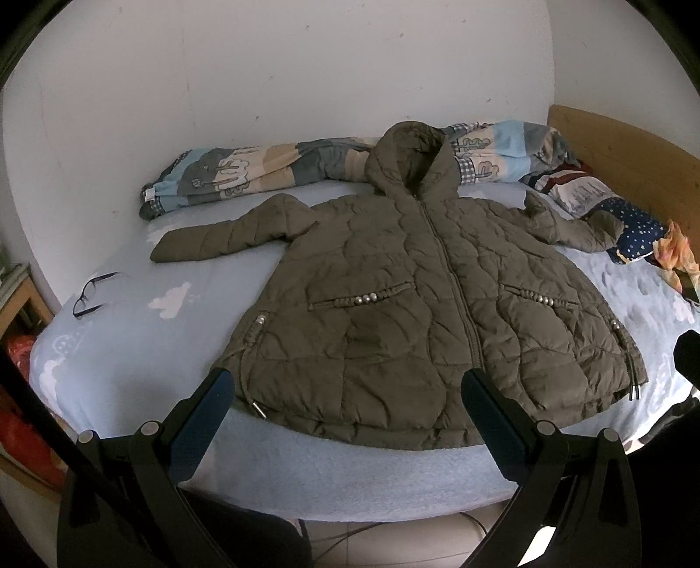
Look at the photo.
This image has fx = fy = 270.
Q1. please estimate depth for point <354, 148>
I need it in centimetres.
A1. Around 81.3 centimetres.

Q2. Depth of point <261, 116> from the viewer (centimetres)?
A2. Point <261, 116> sits about 108.7 centimetres away.

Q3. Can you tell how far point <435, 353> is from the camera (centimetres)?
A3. About 25.8 centimetres.

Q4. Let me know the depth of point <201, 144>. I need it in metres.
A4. Looks like 1.141 metres.

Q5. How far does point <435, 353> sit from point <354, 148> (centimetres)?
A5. Close to 77.9 centimetres.

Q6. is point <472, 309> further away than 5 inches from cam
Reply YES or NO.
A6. YES

